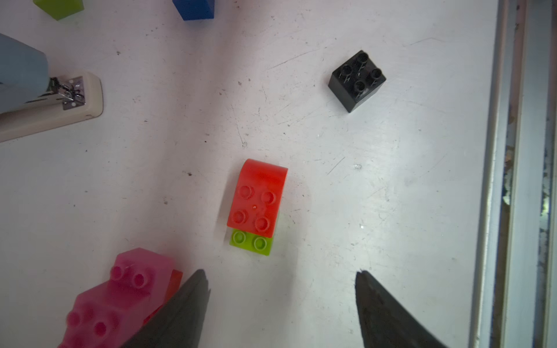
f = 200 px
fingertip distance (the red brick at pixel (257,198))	0.053 m
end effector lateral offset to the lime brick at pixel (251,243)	0.020 m to the left
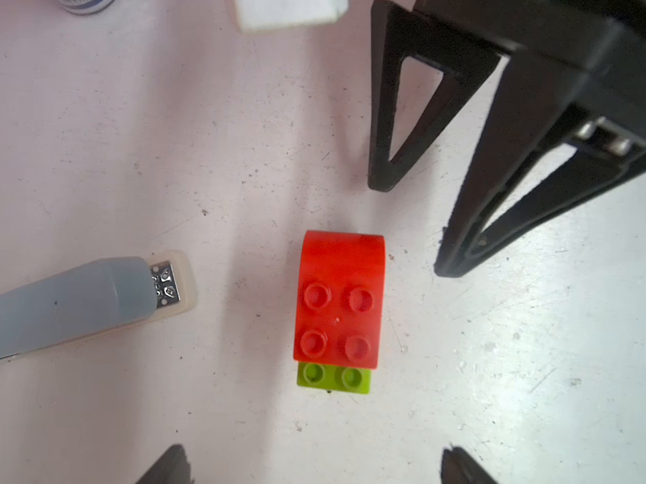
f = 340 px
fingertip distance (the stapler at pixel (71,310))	0.154 m
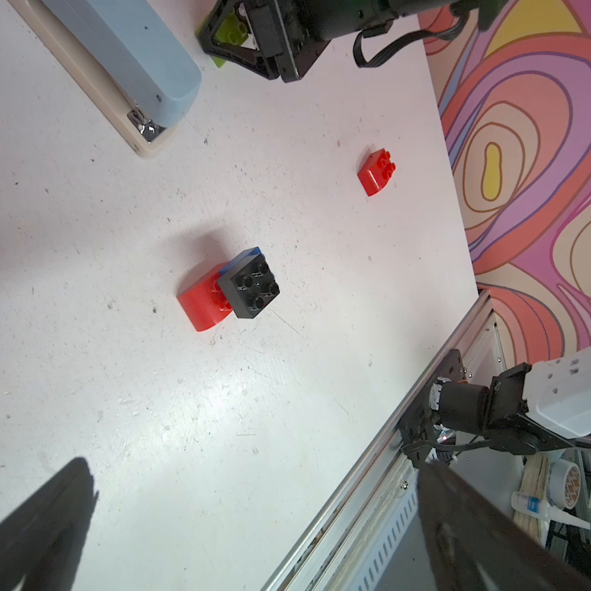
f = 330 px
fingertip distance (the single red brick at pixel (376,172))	0.398 m
